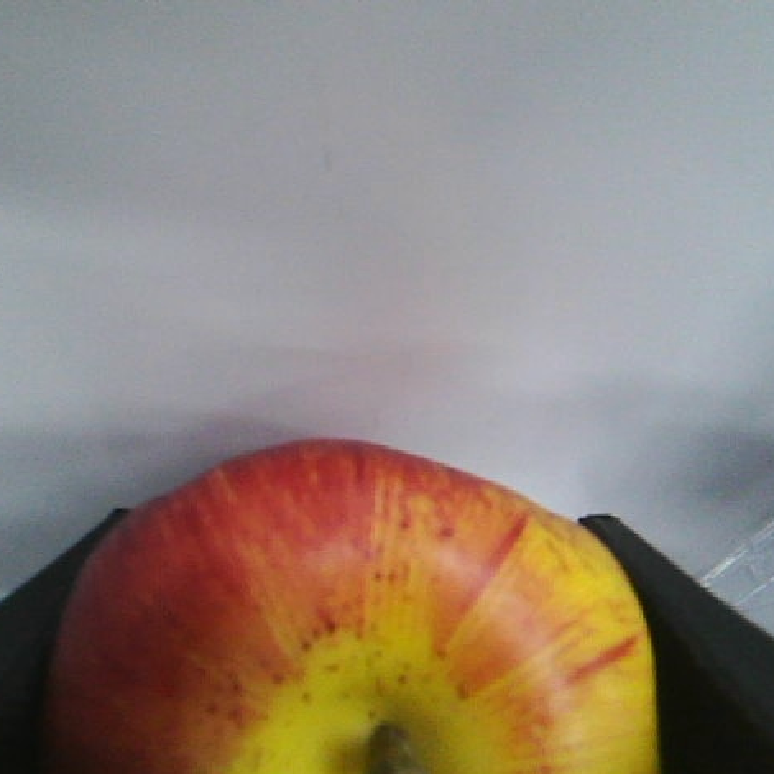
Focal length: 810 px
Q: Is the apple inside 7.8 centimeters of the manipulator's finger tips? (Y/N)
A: Y
